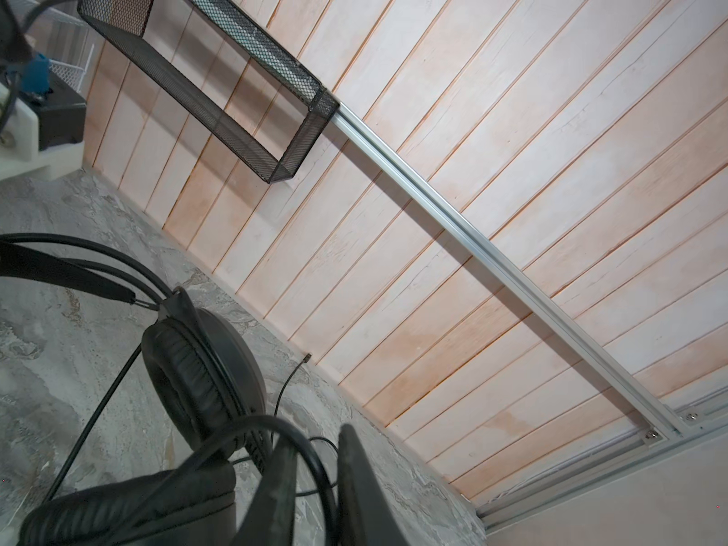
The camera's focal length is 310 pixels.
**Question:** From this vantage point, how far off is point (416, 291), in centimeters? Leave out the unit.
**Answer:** 59.4

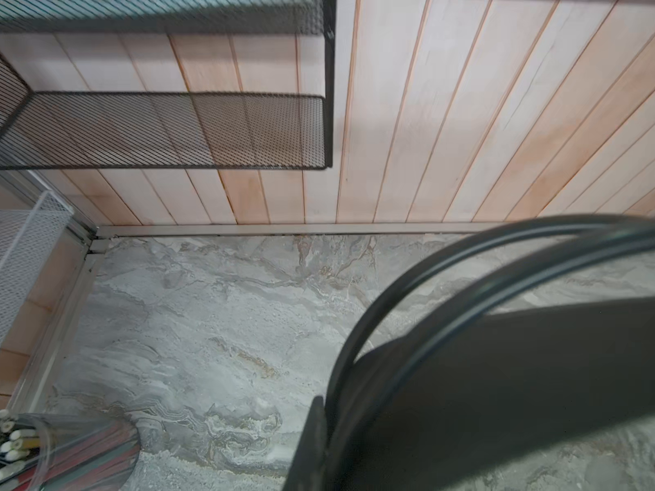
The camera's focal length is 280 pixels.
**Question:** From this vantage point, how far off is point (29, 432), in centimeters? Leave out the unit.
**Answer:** 23.0

